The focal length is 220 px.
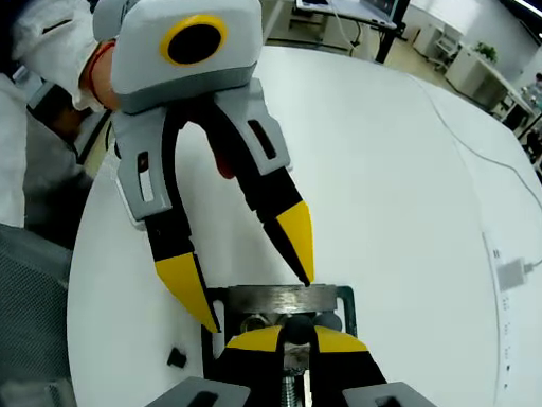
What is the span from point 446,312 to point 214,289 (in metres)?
0.26

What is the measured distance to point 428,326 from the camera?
171 mm

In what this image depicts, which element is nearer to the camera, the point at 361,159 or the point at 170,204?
the point at 170,204

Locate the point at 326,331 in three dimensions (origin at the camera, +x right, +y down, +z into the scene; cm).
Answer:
(2.8, 6.6, 10.0)

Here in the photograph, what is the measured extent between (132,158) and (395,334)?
25.5cm

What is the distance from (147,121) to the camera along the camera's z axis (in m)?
0.10

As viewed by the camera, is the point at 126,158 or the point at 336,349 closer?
the point at 336,349

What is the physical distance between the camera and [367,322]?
0.577 ft

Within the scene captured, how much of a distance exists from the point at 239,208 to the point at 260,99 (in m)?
0.12

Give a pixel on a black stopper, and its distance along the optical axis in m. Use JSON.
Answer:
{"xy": [297, 326], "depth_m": 0.114}

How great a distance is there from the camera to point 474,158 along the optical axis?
314 mm

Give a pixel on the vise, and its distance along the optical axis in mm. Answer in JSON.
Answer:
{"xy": [279, 297], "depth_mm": 147}

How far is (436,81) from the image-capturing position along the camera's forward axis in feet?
7.53

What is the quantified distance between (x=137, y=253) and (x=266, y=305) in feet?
0.48

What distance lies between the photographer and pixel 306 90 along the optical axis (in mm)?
338

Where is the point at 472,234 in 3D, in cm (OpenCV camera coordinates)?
(29.3, 3.9, 22.8)

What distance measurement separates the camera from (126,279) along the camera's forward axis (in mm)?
183

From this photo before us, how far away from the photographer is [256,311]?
14.0 cm
